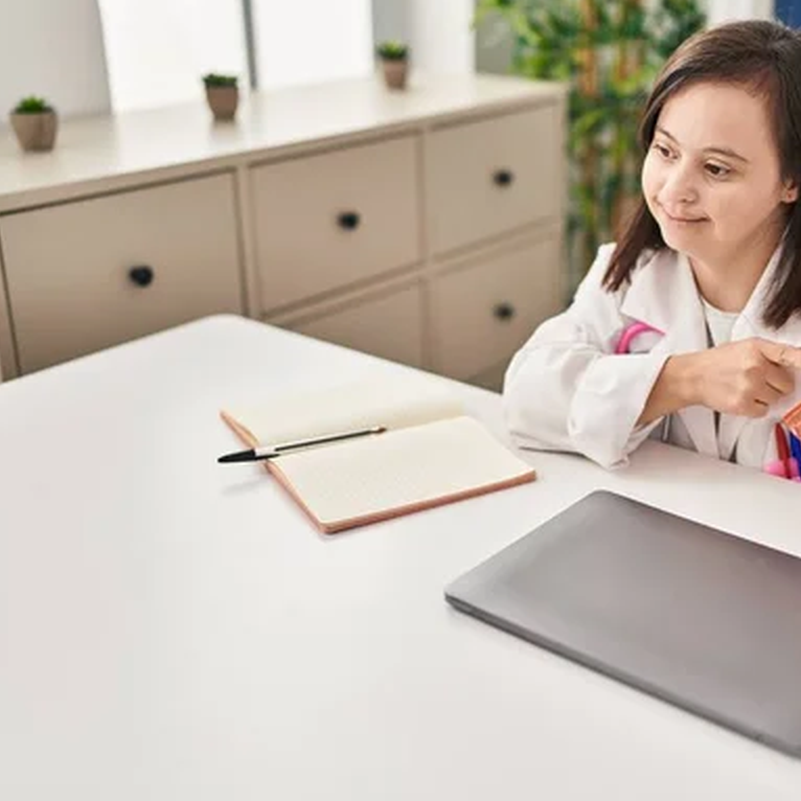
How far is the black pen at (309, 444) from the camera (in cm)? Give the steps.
Edge pixels: (217, 461), (385, 432)
True span across the view ≈ 16.5 cm
Span in the image = sqrt((385 - 217)^2 + (461 - 432)^2) = 170 px
Focal length ≈ 1170 px
Distance from the camera = focal length * true span / span in the image = 1170 * 16.5 / 170 = 113.6 cm
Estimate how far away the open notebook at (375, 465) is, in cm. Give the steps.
Edge pixels: (220, 414), (533, 479)
True span across the view ≈ 31.1 cm
Span in the image = sqrt((533 - 220)^2 + (479 - 414)^2) = 320 px
Distance from the camera = focal length * true span / span in the image = 1170 * 31.1 / 320 = 113.7 cm
